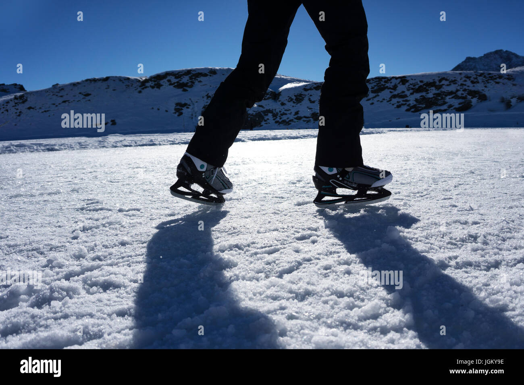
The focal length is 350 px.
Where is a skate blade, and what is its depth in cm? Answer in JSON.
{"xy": [350, 199], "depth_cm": 130.0}
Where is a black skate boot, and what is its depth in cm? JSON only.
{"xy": [350, 181], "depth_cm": 132.1}
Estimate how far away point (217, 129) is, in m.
1.309
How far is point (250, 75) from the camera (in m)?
1.343
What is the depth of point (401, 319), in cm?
67.0
